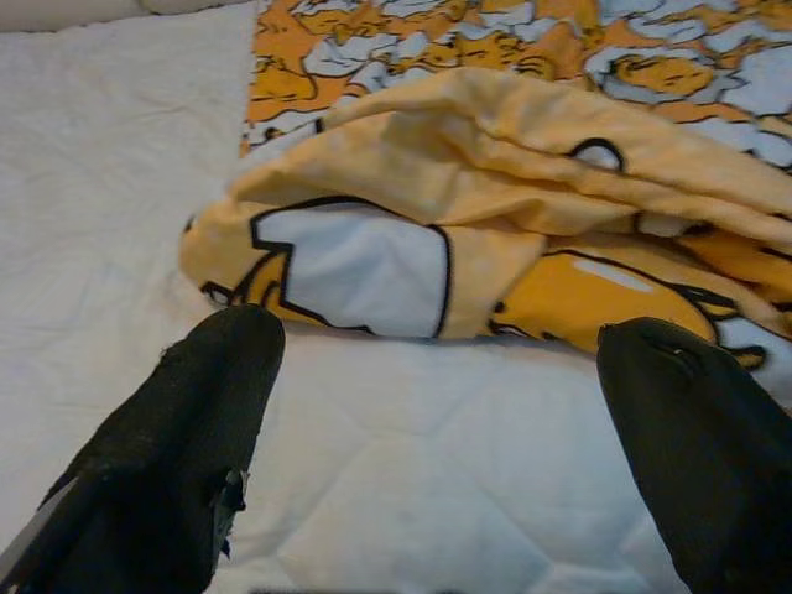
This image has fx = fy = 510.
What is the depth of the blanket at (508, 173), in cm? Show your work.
Physical span ~ 17.7 cm
Edge pixels: (484, 333), (523, 77)
Span in the image = sqrt((523 - 484)**2 + (333 - 77)**2) = 259 px
Distance from the camera = focal length * physical span / span in the image = 510 * 17.7 / 259 = 34.9 cm
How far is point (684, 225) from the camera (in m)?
0.319
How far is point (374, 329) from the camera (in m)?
0.343
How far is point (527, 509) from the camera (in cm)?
27.9
